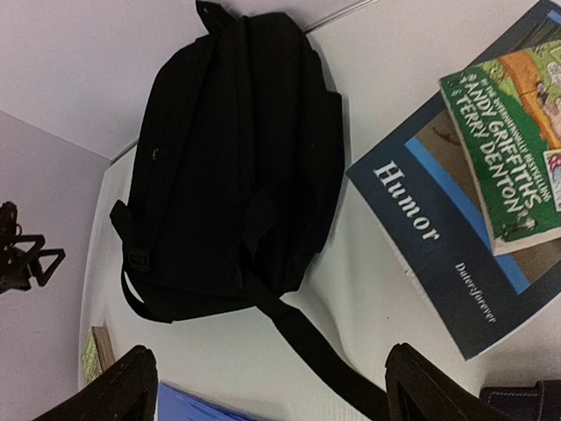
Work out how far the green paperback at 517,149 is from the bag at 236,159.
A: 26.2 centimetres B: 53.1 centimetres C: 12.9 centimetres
A
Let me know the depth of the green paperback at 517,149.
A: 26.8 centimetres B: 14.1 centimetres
B
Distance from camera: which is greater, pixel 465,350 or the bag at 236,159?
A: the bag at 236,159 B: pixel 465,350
A
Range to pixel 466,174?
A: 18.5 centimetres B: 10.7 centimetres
A
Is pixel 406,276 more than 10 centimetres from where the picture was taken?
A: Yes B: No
A
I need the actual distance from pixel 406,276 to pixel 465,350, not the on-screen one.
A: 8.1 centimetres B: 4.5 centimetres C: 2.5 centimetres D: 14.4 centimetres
A
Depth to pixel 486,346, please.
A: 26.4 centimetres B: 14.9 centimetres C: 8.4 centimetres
B
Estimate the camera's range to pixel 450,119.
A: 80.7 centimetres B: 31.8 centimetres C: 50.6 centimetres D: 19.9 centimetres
D
